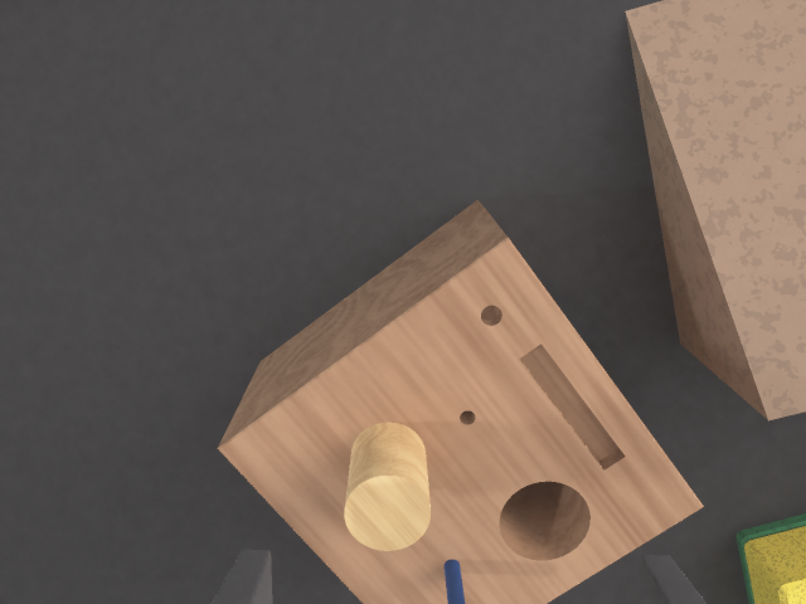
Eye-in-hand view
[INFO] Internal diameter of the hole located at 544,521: 2.7cm
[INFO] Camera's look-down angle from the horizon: 73 deg
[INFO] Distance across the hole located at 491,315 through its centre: 0.6cm
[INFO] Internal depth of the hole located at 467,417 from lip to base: 0.7cm
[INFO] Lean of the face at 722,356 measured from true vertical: 0 deg
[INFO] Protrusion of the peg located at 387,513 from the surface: 2.9cm
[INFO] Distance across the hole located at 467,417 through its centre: 0.4cm
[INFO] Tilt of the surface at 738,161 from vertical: 62 deg
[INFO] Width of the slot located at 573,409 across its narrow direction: 0.7cm
